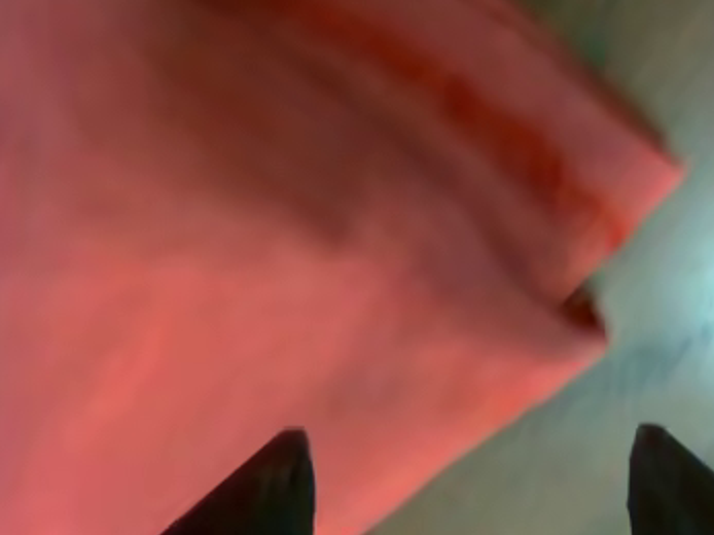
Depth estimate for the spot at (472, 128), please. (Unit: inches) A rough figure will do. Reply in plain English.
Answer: Looking through the camera, the spot at (472, 128) is about 5 inches away.
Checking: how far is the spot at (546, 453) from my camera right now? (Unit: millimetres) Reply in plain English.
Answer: The estimated depth of the spot at (546, 453) from the camera is 139 millimetres.
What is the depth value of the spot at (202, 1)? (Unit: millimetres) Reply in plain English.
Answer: The camera is separated from the spot at (202, 1) by 121 millimetres.
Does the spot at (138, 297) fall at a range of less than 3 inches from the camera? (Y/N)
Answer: N
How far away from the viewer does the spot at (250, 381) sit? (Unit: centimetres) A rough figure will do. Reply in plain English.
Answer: From where the picture was taken, the spot at (250, 381) is about 15 centimetres away.
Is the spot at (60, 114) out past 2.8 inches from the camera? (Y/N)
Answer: Y
